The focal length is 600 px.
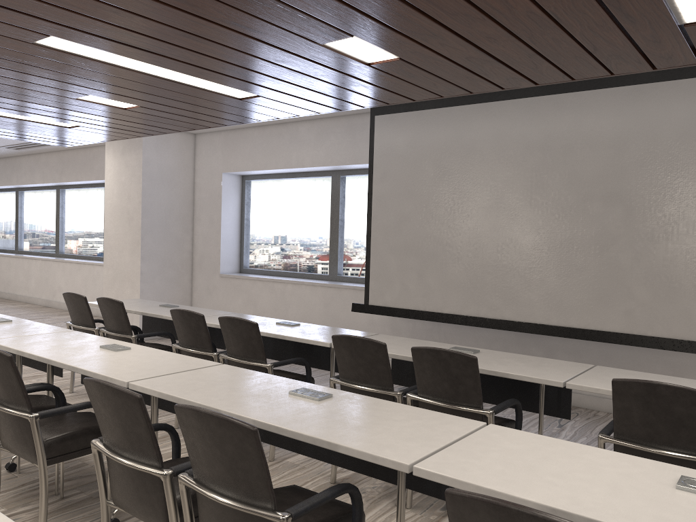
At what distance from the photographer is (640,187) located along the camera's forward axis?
15.2 ft

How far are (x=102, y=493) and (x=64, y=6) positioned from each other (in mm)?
2093

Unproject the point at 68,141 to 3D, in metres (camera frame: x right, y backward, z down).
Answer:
(-3.15, -6.78, -1.34)

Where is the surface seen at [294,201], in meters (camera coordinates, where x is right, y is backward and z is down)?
(-0.73, -8.21, -0.81)

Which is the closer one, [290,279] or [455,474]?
[455,474]

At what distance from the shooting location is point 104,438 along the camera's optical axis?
7.70 ft

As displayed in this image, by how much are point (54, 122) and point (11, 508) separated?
3681mm

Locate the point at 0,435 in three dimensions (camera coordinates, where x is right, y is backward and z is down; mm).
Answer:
(-1718, -2979, 860)

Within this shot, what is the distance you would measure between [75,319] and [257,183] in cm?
387

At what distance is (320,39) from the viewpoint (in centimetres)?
301

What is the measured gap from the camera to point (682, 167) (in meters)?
4.45

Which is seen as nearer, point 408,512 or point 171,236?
point 408,512

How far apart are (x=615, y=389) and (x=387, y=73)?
2162 millimetres

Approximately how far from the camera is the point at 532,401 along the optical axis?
3.73 metres

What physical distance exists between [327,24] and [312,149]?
4665 millimetres

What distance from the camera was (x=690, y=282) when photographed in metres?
4.43

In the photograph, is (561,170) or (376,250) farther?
(376,250)

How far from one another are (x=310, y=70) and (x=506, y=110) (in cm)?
235

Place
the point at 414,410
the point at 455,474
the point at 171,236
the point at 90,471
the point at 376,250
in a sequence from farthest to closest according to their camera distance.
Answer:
the point at 171,236 → the point at 376,250 → the point at 90,471 → the point at 414,410 → the point at 455,474

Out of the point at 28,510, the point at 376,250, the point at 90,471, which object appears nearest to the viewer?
the point at 28,510

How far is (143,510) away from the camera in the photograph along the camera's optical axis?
7.35ft

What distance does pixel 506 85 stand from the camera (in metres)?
3.79

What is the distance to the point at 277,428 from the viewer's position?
2.21m
